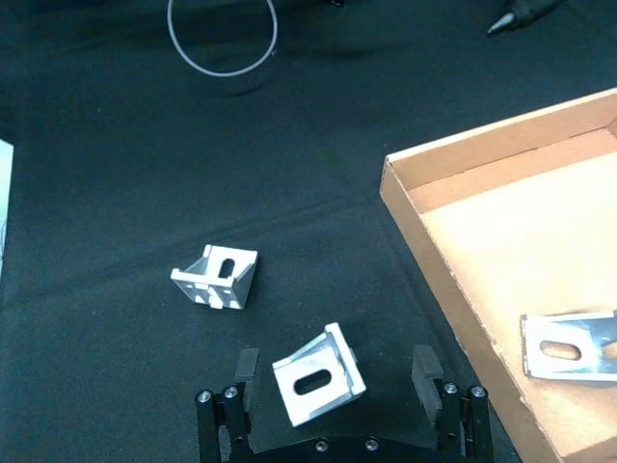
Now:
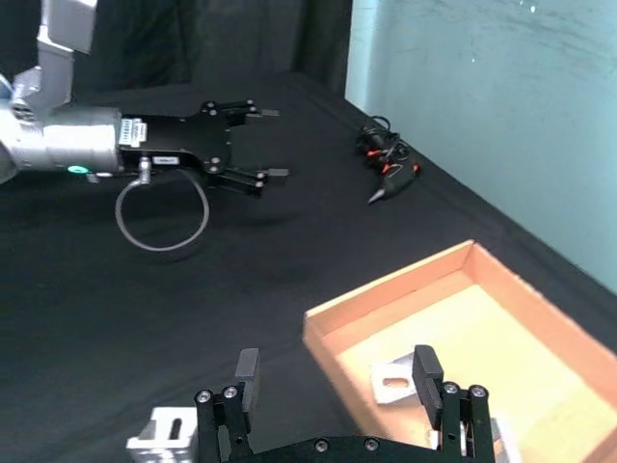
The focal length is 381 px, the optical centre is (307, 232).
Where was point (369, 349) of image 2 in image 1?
[462, 212]
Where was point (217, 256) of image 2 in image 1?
[286, 89]
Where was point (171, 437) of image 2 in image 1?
[221, 276]
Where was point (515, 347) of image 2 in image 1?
out of view
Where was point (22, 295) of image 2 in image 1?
[81, 120]
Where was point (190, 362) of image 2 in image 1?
[248, 203]
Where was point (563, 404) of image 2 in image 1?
out of view
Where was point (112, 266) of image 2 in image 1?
[170, 95]
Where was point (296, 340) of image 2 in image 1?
[372, 194]
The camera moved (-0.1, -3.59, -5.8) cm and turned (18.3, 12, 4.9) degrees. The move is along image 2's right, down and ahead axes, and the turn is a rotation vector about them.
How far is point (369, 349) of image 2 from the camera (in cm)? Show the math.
Same point in image 1: (462, 212)
Lens distortion: small
Corrected for the turn = (462, 212) rotated by (-18.3, -12, -4.9) degrees = (381, 324)
Disparity in y = 324 - 349 = -25 px
Pixels from centre = 324 - 232 = 92 px
Depth = (focal length * move down - pixels from centre * move ahead) / disparity = (381 * (-3.59) - 92 * (-5.8)) / (-25) = (-1367.79 - (-533.6)) / (-25) = -834.19 / (-25) = 33.4 cm
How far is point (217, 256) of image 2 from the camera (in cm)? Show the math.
Same point in image 1: (286, 89)
Lens distortion: small
Corrected for the turn = (286, 89) rotated by (-18.3, -12, -4.9) degrees = (200, 220)
Disparity in y = 220 - 256 = -36 px
Pixels from centre = 220 - 232 = -12 px
Depth = (focal length * move down - pixels from centre * move ahead) / disparity = (381 * (-3.59) - (-12) * (-5.8)) / (-36) = (-1367.79 - 69.6) / (-36) = -1437.39 / (-36) = 39.9 cm
